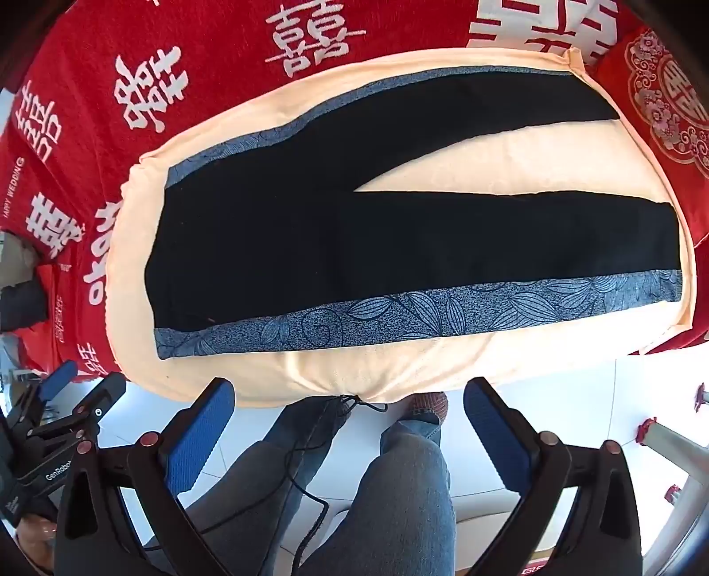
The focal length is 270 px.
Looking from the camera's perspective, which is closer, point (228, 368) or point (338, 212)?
point (338, 212)

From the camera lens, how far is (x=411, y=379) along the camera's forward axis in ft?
1.043

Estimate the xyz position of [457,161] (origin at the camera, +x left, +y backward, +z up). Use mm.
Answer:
(-131, -277, 168)

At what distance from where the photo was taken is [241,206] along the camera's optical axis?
0.350 metres

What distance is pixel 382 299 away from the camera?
280mm

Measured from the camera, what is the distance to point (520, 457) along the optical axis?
0.061 m

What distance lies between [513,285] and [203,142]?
1.911ft

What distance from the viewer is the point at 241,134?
0.406m

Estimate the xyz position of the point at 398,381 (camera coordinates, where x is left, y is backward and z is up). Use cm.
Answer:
(-6.2, -32.4, -9.8)

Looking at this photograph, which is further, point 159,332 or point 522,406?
point 522,406

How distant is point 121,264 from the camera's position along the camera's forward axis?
44.3 centimetres

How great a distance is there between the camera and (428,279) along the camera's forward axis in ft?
0.870

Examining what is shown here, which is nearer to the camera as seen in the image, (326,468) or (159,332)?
(159,332)

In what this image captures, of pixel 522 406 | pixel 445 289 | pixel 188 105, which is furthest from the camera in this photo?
pixel 522 406

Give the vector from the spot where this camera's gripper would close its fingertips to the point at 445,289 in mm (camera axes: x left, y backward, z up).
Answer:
(-97, -134, 49)

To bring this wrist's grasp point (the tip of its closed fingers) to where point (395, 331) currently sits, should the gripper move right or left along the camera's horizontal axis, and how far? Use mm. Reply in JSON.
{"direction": "right", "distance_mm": 49}

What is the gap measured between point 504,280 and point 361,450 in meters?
0.795

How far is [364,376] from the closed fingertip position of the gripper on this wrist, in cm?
21.0

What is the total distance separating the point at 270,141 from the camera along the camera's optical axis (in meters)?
0.388

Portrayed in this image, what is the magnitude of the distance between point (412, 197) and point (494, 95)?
0.795 ft

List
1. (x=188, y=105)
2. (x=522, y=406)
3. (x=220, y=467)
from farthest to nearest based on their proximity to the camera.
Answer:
1. (x=220, y=467)
2. (x=522, y=406)
3. (x=188, y=105)

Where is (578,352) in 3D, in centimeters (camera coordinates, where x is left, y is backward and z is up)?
(-29.3, -25.2, -6.5)

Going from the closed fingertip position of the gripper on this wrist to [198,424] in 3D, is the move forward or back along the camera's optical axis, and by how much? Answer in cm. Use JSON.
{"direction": "back", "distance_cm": 5.0}

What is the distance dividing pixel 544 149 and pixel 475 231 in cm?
18.1

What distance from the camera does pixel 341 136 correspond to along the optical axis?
12.90 inches

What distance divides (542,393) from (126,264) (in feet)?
4.016

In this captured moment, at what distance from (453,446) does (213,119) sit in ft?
3.684
